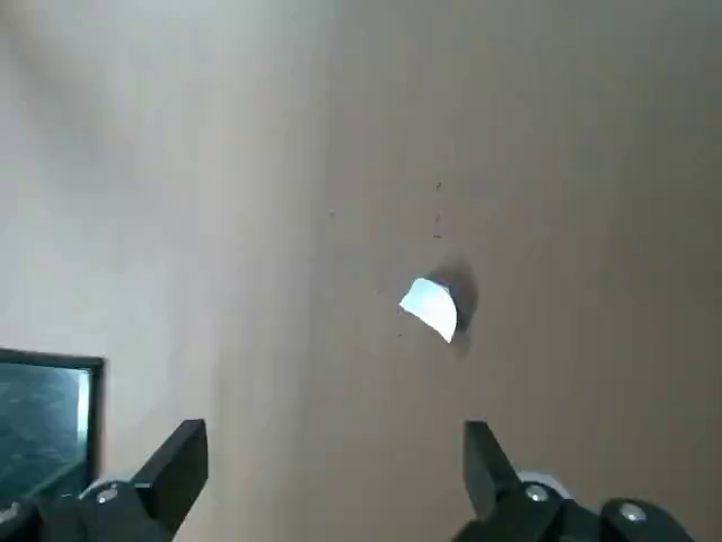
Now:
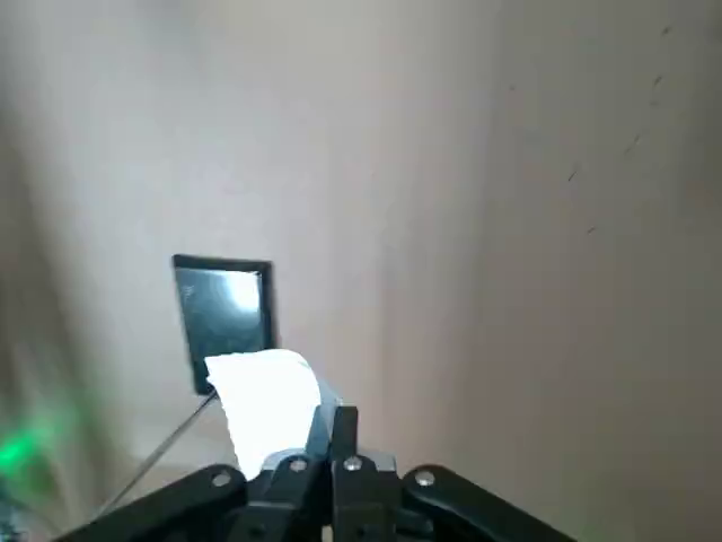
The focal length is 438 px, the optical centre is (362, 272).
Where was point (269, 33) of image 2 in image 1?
[130, 151]
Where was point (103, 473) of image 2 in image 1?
out of view
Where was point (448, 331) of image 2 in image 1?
[278, 429]
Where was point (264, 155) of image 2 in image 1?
[112, 253]
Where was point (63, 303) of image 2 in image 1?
out of view
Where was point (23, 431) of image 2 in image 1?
out of view
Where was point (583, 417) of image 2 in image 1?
[406, 516]
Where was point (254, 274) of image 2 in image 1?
[84, 371]
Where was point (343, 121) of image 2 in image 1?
[189, 229]
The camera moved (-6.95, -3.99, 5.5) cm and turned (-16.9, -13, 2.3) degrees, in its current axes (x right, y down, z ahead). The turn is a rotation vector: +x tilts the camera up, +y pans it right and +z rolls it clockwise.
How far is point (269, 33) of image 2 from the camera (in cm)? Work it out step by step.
Same point in image 1: (130, 151)
Lens distortion: small
Without the rotation = (130, 151) rotated by (16.9, 13, -2.3) degrees = (218, 23)
Disparity in x = 218 - 269 = -51 px
Pixels from centre = 218 - 362 = -144 px
Depth = (focal length × move right - pixels from centre × move ahead) / disparity = (438 × (-6.95) - (-144) × 5.5) / (-51) = (-3044.1 - (-792)) / (-51) = -2252.1 / (-51) = 44.2 cm
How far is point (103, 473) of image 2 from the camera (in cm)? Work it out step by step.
Same point in image 1: out of view, so can't triangulate
Depth ≈ 76.1 cm
